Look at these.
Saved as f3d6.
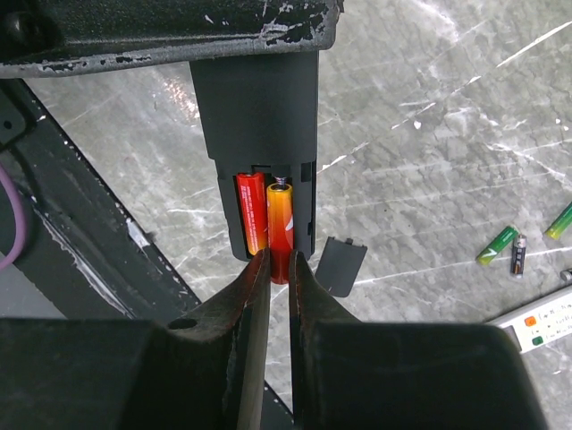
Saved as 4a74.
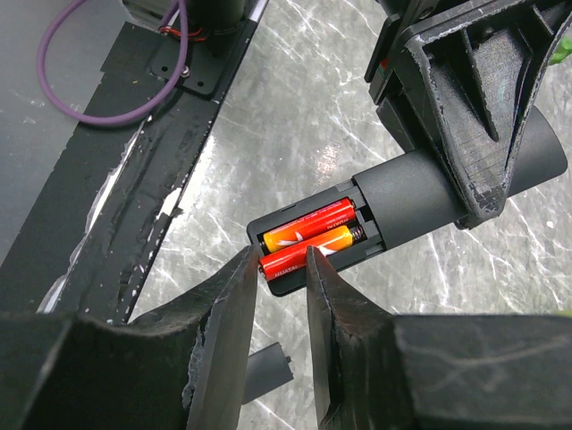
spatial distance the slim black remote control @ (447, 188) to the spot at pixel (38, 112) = 38 cm
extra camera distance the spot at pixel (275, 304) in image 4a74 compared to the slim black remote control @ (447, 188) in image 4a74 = 20 cm
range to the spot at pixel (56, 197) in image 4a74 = 33 cm
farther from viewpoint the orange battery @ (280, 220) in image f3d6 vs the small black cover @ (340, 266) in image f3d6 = the small black cover
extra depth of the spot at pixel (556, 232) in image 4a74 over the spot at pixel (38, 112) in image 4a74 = 10 cm
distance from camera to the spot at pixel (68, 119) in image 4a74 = 35 cm
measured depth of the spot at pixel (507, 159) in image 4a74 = 15 cm
